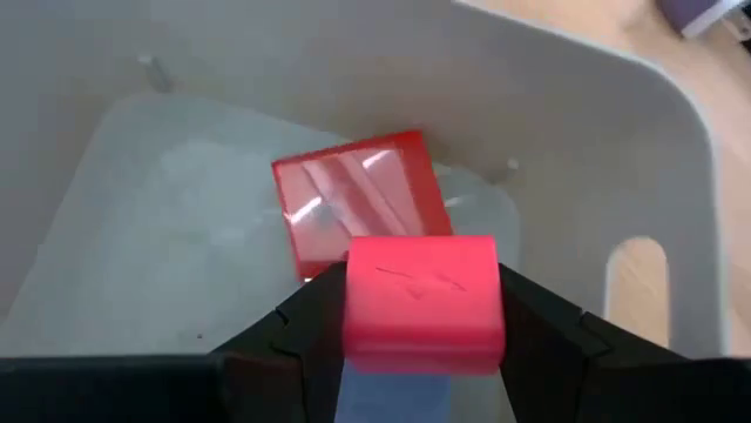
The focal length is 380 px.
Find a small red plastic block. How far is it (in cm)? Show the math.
Position in the image: (424, 306)
Endpoints: (423, 237), (423, 371)
Apparent span = 371 − 237 = 134 px
Physical span ≈ 3.2 cm
Depth = focal length × physical span / apparent span = 380 × 3.2 / 134 = 9.1 cm
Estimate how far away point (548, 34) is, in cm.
9.7
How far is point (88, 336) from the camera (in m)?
0.127
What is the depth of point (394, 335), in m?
0.086
